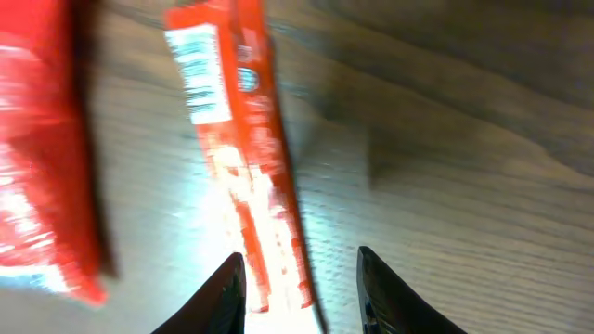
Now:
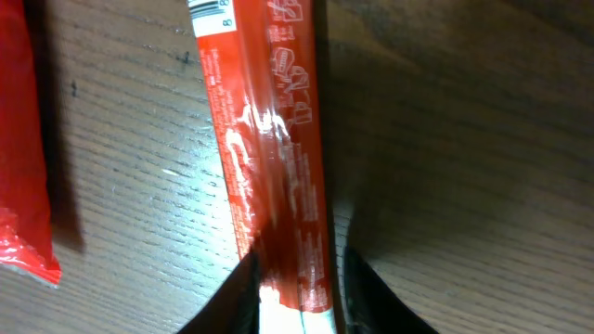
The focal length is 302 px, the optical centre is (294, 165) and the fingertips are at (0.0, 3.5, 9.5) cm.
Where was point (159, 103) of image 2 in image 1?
[171, 166]
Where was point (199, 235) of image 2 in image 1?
[206, 259]
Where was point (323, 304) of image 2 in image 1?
[305, 302]
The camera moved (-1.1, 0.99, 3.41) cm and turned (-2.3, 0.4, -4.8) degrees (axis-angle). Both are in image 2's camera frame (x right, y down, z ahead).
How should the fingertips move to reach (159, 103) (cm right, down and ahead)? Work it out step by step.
Same point in image 1: (171, 166)
Lens distortion: small
With the camera's turn undone = (171, 166) rotated by (2.3, -0.4, 4.8) degrees = (169, 143)
Parallax in y = 143 − 103 = 40 px
Pixels from centre = 143 − 165 = -22 px
Depth = (focal length × move down − pixels from centre × move ahead) ÷ parallax = (302 × 0.99 − (-22) × 3.41) ÷ 40 = (298.98 − (-75.02)) ÷ 40 = 374 ÷ 40 = 9.3 cm
Right of the camera = (x − centre x) × depth ÷ focal length = (159 − 294) × 9.3 ÷ 302 = -4.2 cm
Down from the camera = (y − centre y) × depth ÷ focal length = (103 − 165) × 9.3 ÷ 302 = -1.9 cm
From the fingertips = (right, down, depth) − fingertips = (-4.2, -1.9, 9.3) − (0.0, 3.5, 9.5) = (-4.2, -5.4, -0.2) cm
If I closed now, would that point be between the fingertips? no
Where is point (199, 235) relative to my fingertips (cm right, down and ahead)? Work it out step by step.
Same point in image 1: (206, 259)
Lens distortion: small
With the camera's turn undone = (206, 259) rotated by (2.3, -0.4, 4.8) degrees = (198, 238)
Parallax in y = 238 − 235 = 3 px, too small to triangulate
Depth by eye ≈ 10.3 cm
Right of the camera = (x − centre x) × depth ÷ focal length = (199 − 294) × 10.3 ÷ 302 = -3.2 cm
Down from the camera = (y − centre y) × depth ÷ focal length = (235 − 165) × 10.3 ÷ 302 = 2.4 cm
From the fingertips = (right, down, depth) − fingertips = (-3.2, 2.4, 10.3) − (0.0, 3.5, 9.5) = (-3.2, -1.1, 0.8) cm
If I closed now, would that point be between the fingertips? maybe
